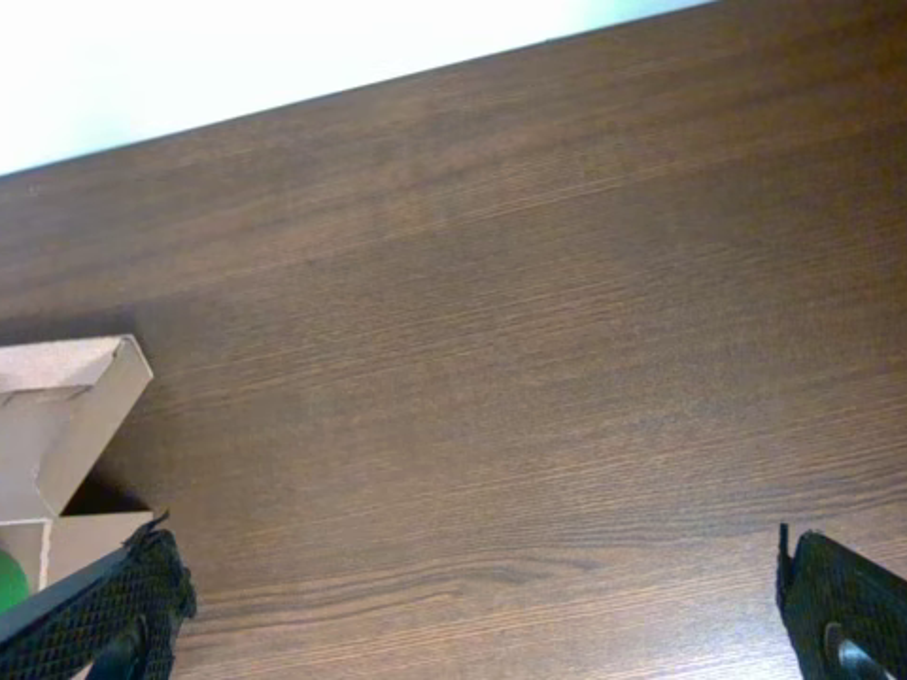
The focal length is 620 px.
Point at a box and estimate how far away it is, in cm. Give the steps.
Pixel: (8, 414)
Endpoints: (20, 346), (20, 565)
Size in pixels = 565 − 346 = 219 px
Actual size ≈ 16.7 cm
Distance from the camera = focal length × actual size ÷ size in pixels = 620 × 16.7 ÷ 219 = 47.3 cm
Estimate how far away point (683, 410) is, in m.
0.45
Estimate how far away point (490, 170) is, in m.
0.50
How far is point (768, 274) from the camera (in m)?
0.46
